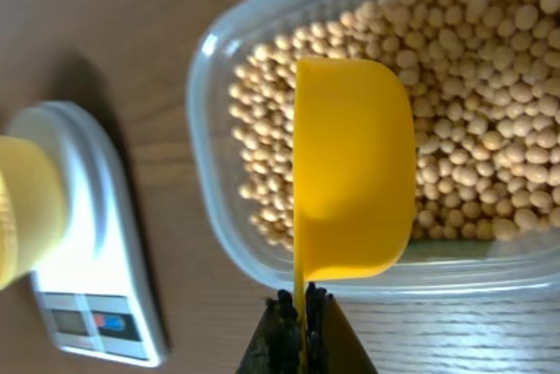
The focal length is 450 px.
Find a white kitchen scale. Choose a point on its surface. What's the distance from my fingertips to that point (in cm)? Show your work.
Where the fingertips would meet: pixel (288, 339), depth ≈ 9.5 cm
White kitchen scale: pixel (91, 286), depth ≈ 36.1 cm
Forward = object depth - fingertip depth = 36.1 - 9.5 = 26.6 cm
Right of the fingertips ≈ -16.1 cm
Down from the fingertips ≈ 5.6 cm
Total distance = √(forward² + right² + down²) = √(26.6² + (-16.1)² + 5.6²) = 31.6 cm
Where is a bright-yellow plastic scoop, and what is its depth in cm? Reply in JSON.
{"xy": [353, 113], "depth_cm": 10.9}
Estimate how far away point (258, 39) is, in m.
0.187
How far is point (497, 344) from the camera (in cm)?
20.7
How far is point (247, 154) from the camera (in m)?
0.202
